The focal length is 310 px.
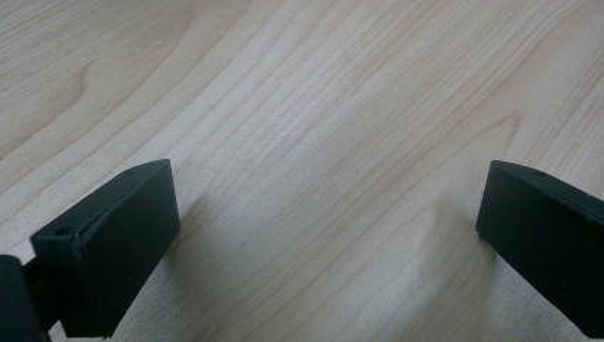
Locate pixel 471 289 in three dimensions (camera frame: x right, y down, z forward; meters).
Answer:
(0.068, 0.047, 0.123)

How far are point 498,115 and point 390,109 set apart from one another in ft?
0.176

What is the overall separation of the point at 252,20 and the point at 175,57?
1.91 inches

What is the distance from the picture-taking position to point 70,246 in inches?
2.08

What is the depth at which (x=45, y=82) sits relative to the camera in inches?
6.22

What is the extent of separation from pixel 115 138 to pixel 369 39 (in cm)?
14.2

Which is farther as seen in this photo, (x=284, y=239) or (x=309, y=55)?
(x=309, y=55)

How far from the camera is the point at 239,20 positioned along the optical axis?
17.7cm

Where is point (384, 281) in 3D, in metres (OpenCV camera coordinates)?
(0.033, 0.044, 0.124)

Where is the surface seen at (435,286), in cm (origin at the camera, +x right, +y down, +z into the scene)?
(5.3, 4.6, 12.3)

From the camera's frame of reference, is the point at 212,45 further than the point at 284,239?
Yes

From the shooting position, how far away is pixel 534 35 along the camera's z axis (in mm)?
175

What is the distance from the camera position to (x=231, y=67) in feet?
0.538

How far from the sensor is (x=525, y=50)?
17.0 centimetres

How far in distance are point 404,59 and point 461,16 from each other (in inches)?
2.01

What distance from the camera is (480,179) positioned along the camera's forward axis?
0.140 metres

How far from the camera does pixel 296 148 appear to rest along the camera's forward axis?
0.146 meters

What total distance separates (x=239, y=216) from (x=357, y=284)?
56mm

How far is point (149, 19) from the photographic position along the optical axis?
0.578 ft

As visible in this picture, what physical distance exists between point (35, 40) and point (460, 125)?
228 millimetres
